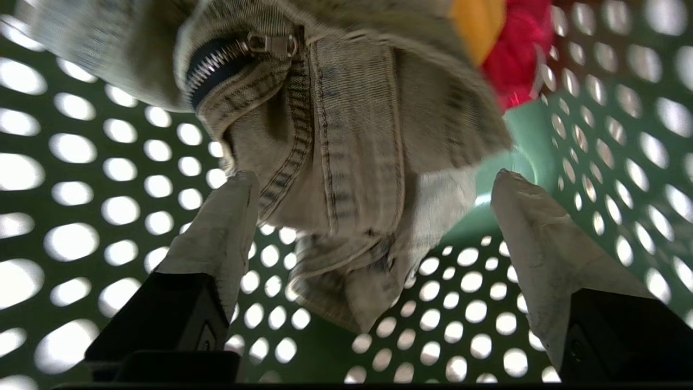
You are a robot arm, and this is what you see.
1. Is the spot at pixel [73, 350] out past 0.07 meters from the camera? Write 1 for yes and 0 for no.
1
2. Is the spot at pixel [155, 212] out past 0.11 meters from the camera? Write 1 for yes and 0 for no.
1
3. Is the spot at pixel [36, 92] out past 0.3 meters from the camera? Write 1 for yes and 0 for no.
0
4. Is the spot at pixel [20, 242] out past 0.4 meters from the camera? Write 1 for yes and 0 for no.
0
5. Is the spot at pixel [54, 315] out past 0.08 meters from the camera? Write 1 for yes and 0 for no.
1
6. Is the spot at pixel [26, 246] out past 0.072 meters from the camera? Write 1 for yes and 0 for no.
1
